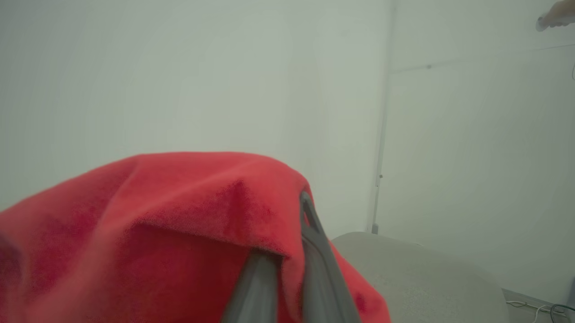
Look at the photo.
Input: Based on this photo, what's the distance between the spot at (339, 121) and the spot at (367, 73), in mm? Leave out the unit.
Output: 230
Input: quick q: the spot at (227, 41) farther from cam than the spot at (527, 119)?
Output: No
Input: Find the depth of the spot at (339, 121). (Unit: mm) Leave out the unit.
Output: 814
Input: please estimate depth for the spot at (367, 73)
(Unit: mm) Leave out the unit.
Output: 850
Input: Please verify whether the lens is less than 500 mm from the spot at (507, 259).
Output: No
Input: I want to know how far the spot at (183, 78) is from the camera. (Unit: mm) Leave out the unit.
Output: 432
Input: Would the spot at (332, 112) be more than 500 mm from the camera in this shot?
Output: Yes
